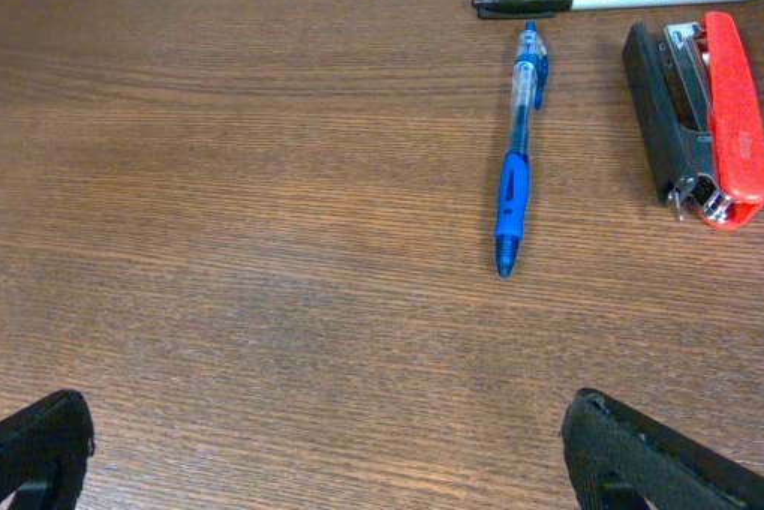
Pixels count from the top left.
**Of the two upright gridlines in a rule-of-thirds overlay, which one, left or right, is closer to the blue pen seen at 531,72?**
right

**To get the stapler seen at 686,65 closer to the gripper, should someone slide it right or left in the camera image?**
left

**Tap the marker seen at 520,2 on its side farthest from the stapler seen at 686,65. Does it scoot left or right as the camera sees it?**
right

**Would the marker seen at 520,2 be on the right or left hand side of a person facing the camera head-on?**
left

